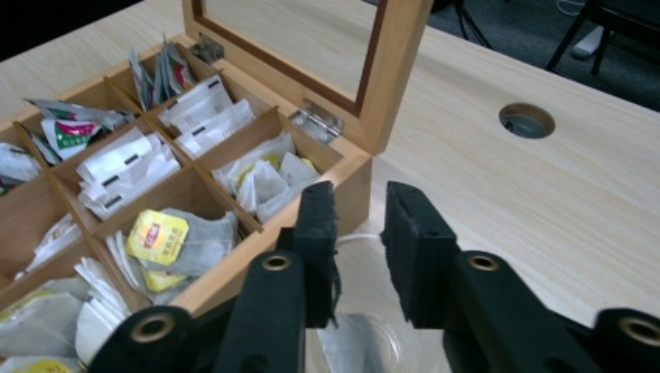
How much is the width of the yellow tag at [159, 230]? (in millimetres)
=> 31 millimetres
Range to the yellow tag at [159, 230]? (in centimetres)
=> 19.9 centimetres
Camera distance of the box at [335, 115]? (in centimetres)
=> 22.0 centimetres
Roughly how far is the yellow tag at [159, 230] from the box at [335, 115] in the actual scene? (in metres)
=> 0.129 metres
